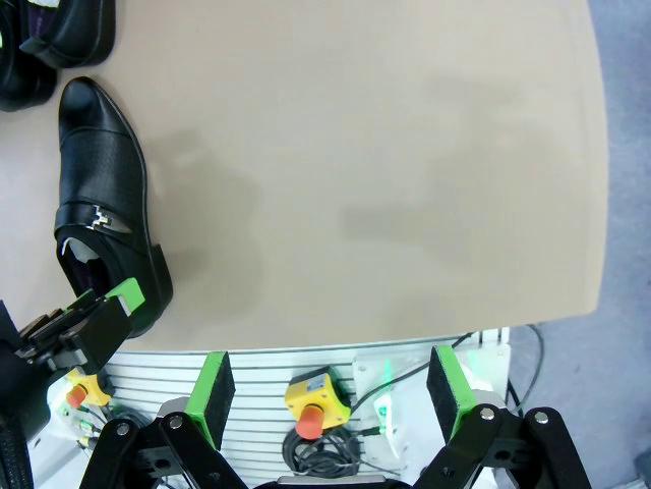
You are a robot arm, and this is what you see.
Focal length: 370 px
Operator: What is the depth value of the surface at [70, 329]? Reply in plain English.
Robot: That's 18.7 cm.
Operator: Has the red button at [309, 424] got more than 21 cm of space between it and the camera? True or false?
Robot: true
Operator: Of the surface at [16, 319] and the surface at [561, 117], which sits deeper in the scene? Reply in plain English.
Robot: The surface at [16, 319], it's more distant.
